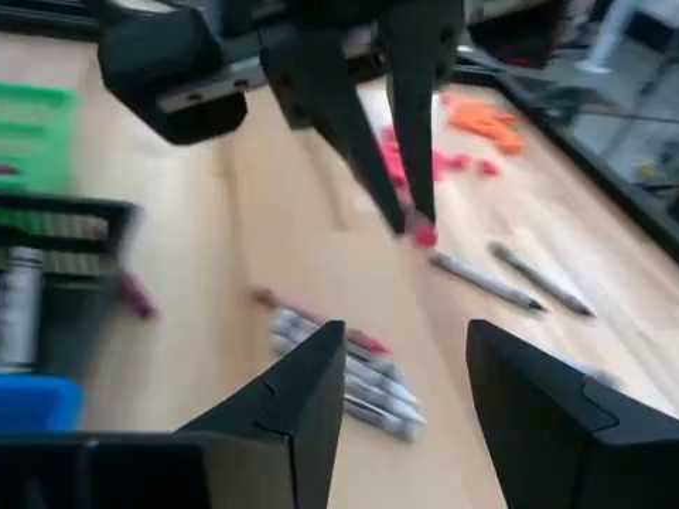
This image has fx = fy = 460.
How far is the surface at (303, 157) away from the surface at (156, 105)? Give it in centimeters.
24.4 cm
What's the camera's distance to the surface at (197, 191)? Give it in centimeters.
36.1 cm
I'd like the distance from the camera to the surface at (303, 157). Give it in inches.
16.7 in
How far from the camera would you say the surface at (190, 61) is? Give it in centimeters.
17.0 cm
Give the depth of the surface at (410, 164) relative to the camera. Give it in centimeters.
16.6 cm
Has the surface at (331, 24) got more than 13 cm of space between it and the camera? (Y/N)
Y
